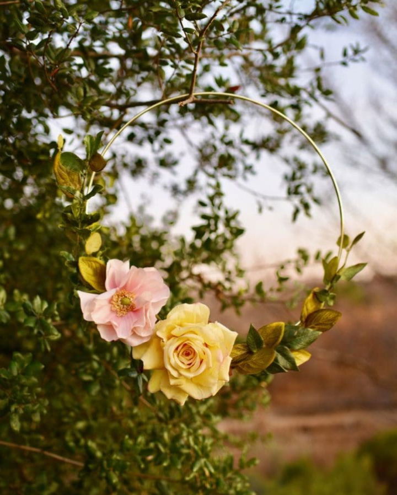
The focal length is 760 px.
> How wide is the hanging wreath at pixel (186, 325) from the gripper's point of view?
0.307 meters
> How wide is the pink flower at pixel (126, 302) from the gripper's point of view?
0.081 meters
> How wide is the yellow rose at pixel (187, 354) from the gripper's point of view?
0.093 meters
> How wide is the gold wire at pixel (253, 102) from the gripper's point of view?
0.219 meters
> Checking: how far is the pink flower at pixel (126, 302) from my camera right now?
0.730 meters
